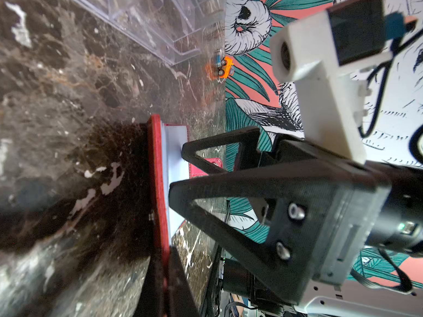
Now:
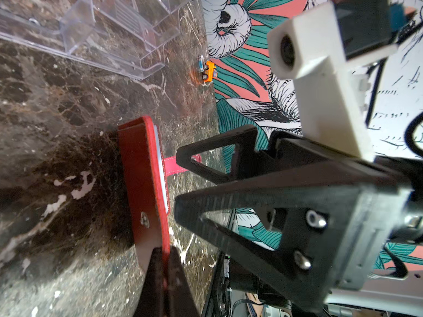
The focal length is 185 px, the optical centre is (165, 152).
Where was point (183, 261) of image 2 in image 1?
[188, 263]
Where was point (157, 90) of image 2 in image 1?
[183, 79]
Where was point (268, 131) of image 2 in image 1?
[273, 135]
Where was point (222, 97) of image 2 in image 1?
[232, 96]
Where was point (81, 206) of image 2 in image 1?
[108, 203]
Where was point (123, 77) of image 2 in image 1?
[157, 59]
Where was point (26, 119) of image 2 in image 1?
[62, 91]
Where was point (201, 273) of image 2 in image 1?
[201, 274]
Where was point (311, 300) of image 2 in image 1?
moved
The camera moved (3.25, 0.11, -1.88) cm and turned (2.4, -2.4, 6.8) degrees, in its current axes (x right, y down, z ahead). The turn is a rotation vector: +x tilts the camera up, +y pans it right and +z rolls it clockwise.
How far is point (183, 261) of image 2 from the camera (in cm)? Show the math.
In image 1: (188, 263)
Lens distortion: small, but non-square pixels can throw off triangulation
Depth by eye ≈ 25.8 cm
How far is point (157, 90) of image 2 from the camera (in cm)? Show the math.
In image 1: (183, 79)
Lens distortion: small, but non-square pixels can throw off triangulation
Depth by eye ≈ 24.7 cm
